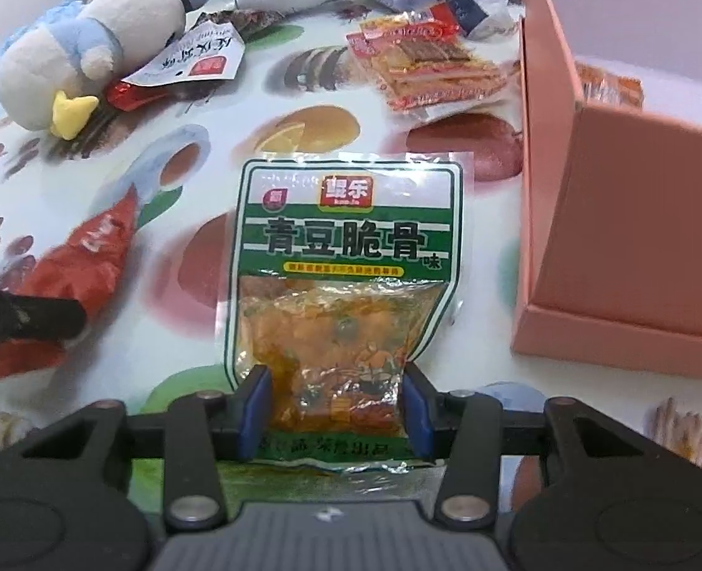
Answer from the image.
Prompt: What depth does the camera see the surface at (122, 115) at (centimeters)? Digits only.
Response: 38.2

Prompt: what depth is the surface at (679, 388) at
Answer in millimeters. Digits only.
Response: 168

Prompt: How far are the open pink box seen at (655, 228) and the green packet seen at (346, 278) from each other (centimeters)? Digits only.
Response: 11.2

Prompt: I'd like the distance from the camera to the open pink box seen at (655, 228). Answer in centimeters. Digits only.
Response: 12.1

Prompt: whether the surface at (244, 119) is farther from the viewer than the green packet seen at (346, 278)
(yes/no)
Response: Yes.

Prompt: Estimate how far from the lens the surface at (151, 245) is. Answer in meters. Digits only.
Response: 0.260

